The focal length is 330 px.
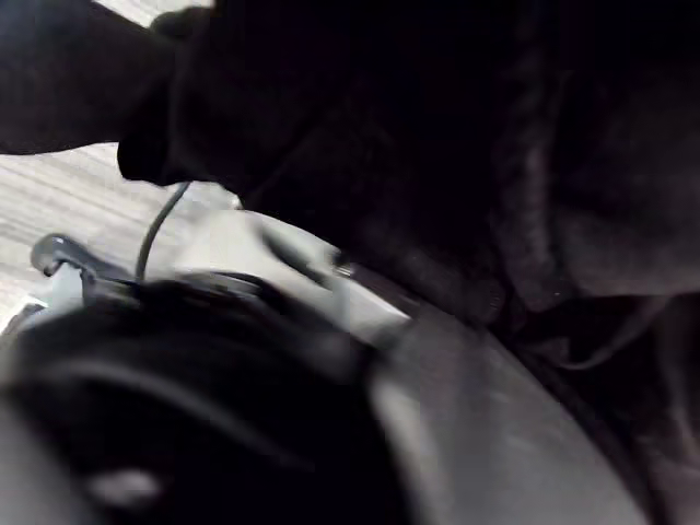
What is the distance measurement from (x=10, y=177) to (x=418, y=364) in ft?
2.49

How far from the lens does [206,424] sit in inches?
2.75

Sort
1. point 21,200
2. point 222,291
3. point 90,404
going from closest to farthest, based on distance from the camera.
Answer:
point 90,404 < point 222,291 < point 21,200

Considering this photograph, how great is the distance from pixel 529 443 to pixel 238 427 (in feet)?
0.27

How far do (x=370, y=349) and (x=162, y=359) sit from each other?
0.163 feet

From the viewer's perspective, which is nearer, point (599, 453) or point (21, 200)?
point (599, 453)

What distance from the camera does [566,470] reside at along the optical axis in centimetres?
9.7

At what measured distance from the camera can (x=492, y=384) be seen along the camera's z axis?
0.330 feet

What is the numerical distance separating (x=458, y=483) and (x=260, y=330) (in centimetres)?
6.0

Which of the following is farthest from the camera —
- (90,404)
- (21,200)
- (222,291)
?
(21,200)

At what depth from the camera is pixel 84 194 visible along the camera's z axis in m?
0.56

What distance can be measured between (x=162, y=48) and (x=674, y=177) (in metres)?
0.15

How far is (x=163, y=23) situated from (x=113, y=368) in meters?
0.12

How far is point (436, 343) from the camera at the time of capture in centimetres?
10.0

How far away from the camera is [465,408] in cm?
8.9

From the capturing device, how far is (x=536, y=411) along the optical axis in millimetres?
106

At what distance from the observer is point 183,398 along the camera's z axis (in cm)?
6.9

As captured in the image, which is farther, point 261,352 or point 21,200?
point 21,200

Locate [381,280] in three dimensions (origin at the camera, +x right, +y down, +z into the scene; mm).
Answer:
(7, 3, 102)

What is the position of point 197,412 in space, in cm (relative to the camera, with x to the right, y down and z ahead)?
(-3.3, 2.9, 6.8)

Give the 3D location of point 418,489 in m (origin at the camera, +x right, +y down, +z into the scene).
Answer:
(0.013, 0.049, 0.075)

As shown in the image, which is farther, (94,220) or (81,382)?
(94,220)

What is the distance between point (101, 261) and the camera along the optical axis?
58.1cm
